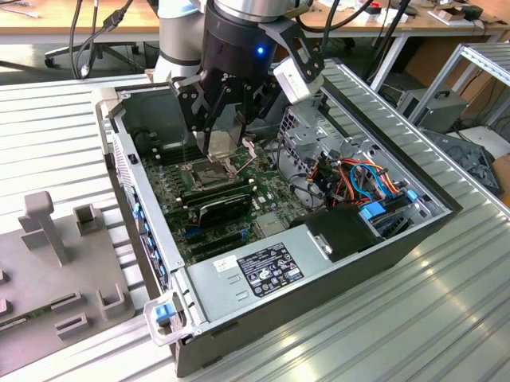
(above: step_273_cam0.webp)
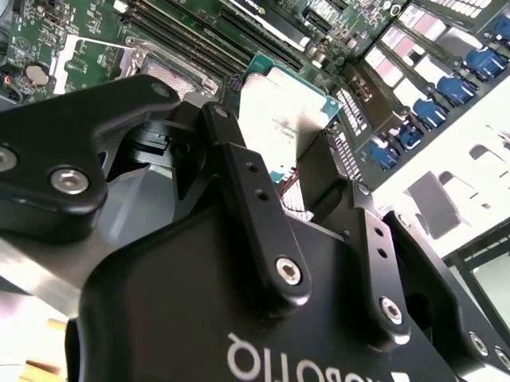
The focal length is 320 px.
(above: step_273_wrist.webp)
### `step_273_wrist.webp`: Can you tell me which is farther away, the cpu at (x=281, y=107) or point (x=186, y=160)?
cpu at (x=281, y=107)

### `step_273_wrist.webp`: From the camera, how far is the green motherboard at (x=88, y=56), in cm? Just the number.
30.3

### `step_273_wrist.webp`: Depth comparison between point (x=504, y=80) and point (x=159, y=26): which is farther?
point (x=159, y=26)

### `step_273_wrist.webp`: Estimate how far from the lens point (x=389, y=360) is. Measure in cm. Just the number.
7.3

